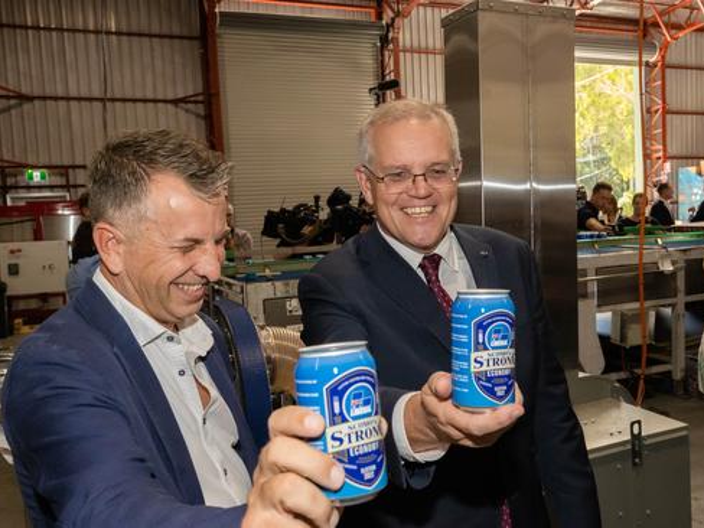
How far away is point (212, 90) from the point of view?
33.6ft

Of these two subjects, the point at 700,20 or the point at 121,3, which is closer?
the point at 121,3

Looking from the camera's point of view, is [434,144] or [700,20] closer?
[434,144]

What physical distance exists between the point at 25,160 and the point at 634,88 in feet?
41.4

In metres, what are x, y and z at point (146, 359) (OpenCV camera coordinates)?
(-0.34, 0.16, 1.07)

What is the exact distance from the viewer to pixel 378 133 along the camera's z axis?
57.3 inches

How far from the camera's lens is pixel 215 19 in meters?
9.97

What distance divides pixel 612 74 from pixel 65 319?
15.8 m

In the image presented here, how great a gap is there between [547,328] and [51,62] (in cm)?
1038

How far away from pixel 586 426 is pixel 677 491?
43cm

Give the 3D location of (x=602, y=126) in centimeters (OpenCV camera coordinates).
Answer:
(613, -338, 1507)

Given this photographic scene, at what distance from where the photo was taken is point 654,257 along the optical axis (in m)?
4.96

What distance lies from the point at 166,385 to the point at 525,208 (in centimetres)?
172

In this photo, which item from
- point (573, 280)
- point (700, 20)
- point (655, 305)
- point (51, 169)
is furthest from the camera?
point (700, 20)

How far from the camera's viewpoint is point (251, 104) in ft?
33.9

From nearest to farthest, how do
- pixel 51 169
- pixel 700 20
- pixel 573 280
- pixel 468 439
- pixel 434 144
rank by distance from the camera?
pixel 468 439 < pixel 434 144 < pixel 573 280 < pixel 51 169 < pixel 700 20

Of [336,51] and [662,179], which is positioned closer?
[336,51]

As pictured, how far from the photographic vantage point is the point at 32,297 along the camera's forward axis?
25.0ft

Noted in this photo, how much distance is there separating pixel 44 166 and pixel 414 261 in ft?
32.5

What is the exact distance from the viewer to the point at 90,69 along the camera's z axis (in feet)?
33.4

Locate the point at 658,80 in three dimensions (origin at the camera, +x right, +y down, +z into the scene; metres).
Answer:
(6.83, -4.10, 13.62)

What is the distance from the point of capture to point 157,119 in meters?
10.5

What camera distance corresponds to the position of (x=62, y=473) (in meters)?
0.86
